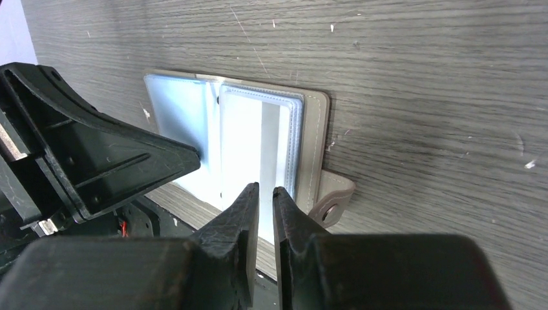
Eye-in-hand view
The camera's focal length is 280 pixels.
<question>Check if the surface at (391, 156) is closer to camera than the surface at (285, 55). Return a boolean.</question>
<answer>true</answer>
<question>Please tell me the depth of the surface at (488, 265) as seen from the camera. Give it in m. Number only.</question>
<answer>0.033</answer>
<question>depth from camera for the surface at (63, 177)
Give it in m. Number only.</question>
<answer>0.166</answer>
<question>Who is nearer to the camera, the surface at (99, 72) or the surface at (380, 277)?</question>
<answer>surface at (380, 277)</answer>
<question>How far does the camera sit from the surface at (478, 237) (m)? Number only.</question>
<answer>0.115</answer>
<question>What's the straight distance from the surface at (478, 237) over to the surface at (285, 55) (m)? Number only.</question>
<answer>0.123</answer>
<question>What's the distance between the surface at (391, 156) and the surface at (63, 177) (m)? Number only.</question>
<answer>0.185</answer>
